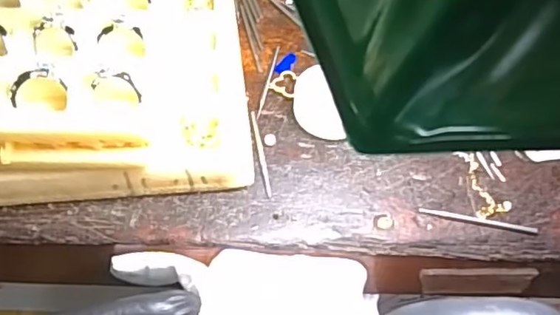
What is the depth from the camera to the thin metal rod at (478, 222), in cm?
21.6
